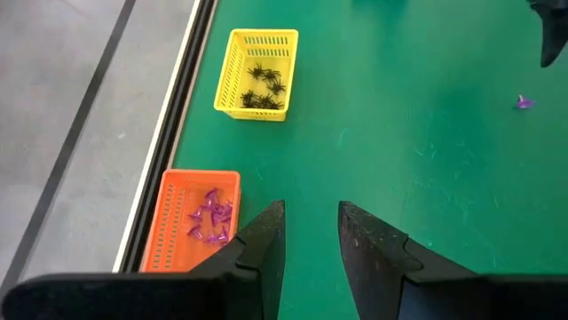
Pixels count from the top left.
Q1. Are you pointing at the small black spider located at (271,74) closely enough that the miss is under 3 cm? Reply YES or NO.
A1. NO

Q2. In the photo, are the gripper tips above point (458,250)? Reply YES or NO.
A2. YES.

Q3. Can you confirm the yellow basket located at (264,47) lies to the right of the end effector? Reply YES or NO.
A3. NO

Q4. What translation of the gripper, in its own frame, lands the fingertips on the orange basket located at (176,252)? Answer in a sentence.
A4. Measured from the fingertips in the gripper's frame, the orange basket located at (176,252) lies 17.3 cm left, 20.9 cm down and 25.3 cm forward.

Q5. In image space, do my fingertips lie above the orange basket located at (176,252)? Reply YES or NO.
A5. YES.

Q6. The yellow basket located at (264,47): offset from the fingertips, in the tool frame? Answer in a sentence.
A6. Move 4.9 cm left, 7.4 cm up and 44.0 cm forward.

